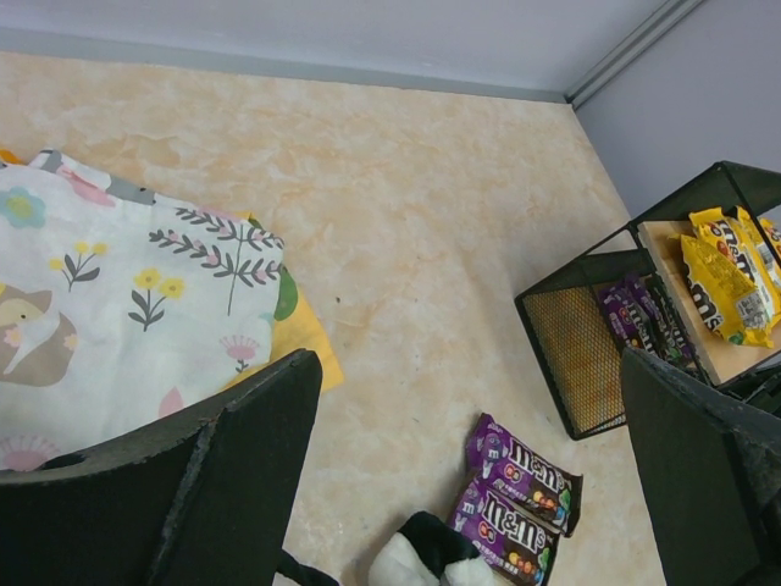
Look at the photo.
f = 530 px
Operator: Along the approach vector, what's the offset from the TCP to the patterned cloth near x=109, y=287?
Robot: 11.9 centimeters
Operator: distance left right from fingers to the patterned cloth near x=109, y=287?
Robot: Left by 21.2 centimeters
